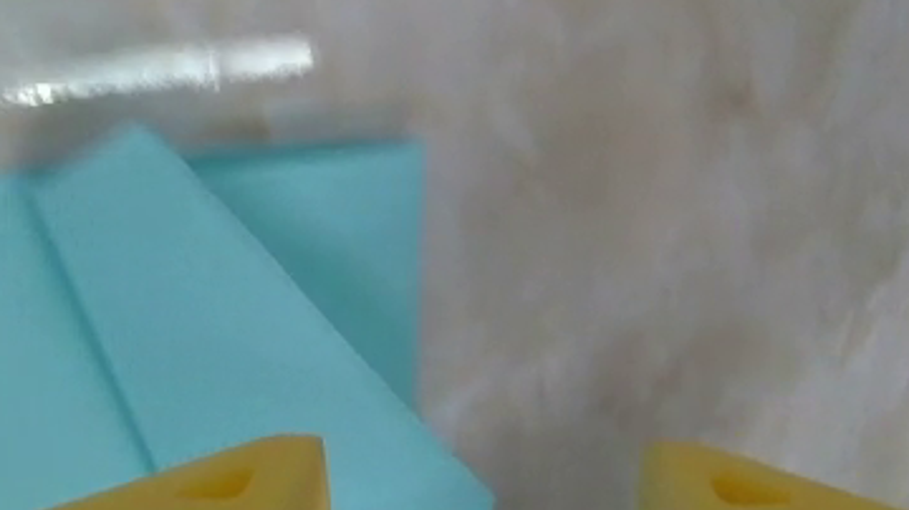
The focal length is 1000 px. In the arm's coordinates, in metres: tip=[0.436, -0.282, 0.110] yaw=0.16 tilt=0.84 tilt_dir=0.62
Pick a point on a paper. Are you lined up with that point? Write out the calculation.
Paper: at (193, 316)
Going straight down, the gripper lands at: (85, 288)
Offset right in the image ≈ 0.018 m
Offset up in the image ≈ -0.009 m
Image right, in the arm's axes = (cos(yaw), sin(yaw)) = (cos(0.16), sin(0.16)) = (0.987, 0.159)
Image up, in the arm's axes = (-sin(yaw), cos(yaw)) = (-0.159, 0.987)
Move = offset right × image right + offset up × image up = 0.018 × (0.987, 0.159) + (-0.009) × (-0.159, 0.987) = (0.019, -0.006) m
New position = tip + move = (0.436, -0.282) + (0.019, -0.006) = (0.455, -0.288) m
Distance to move = √(0.019² + (-0.006)²) = 0.01992 m
Lined up (within 0.02 m)? 0.01992 < 0.02, so yes
